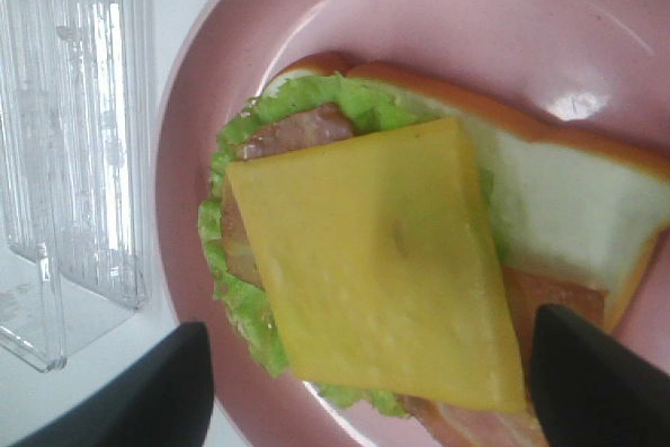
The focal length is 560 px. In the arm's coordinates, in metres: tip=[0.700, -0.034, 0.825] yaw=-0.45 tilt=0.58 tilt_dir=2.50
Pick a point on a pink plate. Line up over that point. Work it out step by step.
Pink plate: at (606, 43)
Where the gripper would land: (438, 291)
Gap right in the picture ≈ 0.030 m
Gap up in the picture ≈ 0.066 m
Picture right, in the arm's axes = (cos(yaw), sin(yaw)) = (cos(-0.45), sin(-0.45)) = (0.900, -0.435)
Picture up, in the arm's axes = (-sin(yaw), cos(yaw)) = (0.435, 0.900)
Move = gap right × picture right + gap up × picture up = 0.030 × (0.900, -0.435) + 0.066 × (0.435, 0.900) = (0.056, 0.046) m
New position = tip + move = (0.700, -0.034) + (0.056, 0.046) = (0.756, 0.012) m
Length of the move = √(0.056² + 0.046²) = 0.072 m
Lined up before the move (within 0.02 m)? 0.072 ≥ 0.02, so no
